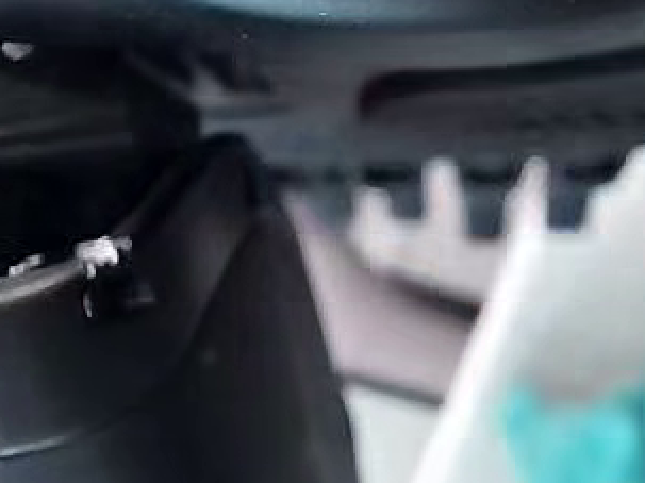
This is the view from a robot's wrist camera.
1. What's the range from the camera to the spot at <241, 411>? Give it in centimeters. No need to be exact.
roughly 6 cm
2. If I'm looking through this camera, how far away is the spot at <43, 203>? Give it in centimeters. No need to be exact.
roughly 6 cm
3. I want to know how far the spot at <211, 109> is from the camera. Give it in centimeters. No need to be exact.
roughly 7 cm
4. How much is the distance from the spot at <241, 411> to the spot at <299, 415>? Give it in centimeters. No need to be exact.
roughly 1 cm
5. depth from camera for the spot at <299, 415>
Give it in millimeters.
roughly 73 mm
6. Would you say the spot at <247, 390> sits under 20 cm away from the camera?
yes
